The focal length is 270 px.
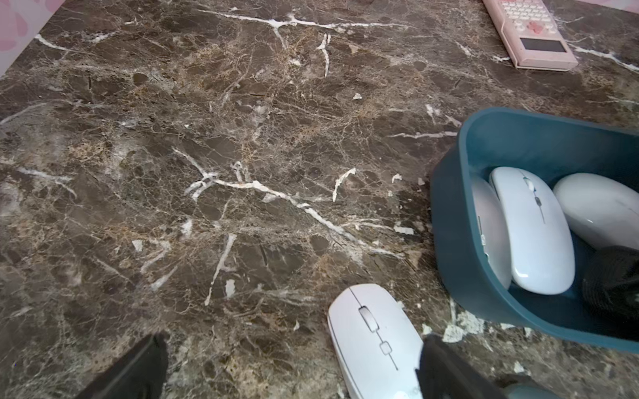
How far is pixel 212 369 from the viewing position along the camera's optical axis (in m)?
0.179

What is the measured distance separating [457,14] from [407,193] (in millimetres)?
302

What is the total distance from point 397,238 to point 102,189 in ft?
0.862

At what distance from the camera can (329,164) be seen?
0.264 meters

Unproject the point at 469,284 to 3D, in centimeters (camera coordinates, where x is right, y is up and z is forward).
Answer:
(10.4, -5.6, 20.1)

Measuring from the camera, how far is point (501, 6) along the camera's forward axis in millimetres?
400

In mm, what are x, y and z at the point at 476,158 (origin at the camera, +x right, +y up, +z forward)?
(149, 37, 274)

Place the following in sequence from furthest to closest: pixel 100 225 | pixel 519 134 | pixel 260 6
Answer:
pixel 260 6
pixel 519 134
pixel 100 225

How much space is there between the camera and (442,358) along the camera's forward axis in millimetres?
89

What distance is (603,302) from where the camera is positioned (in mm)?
233

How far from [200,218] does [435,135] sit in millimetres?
253

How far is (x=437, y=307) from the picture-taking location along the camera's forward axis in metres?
0.228

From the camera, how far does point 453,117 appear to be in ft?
1.043

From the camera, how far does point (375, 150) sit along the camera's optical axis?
0.281 metres

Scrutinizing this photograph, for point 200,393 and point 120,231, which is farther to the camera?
point 120,231

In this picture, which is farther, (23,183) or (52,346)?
(23,183)

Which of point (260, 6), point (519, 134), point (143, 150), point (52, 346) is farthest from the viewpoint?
point (260, 6)

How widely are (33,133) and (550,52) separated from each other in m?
0.590

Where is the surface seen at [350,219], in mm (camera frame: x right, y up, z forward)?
(27, -17, 245)

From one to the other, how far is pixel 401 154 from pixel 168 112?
0.793 feet

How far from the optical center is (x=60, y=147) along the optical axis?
219 mm

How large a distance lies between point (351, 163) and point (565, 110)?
28.2cm

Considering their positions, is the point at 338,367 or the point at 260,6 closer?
the point at 338,367
